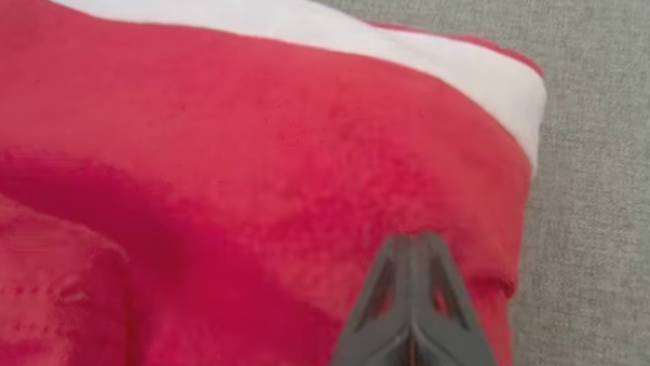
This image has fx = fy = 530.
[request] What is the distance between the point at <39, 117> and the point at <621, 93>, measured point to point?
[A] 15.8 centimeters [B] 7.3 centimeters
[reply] A
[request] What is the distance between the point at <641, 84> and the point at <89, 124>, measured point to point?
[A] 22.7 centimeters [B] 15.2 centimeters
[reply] B
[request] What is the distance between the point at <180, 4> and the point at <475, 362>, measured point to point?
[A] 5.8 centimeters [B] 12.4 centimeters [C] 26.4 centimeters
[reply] B
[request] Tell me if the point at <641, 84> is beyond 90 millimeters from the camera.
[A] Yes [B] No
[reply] A
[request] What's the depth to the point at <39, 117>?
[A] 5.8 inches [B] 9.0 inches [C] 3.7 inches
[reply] A
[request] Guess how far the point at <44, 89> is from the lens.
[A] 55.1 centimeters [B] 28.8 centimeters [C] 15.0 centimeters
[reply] C
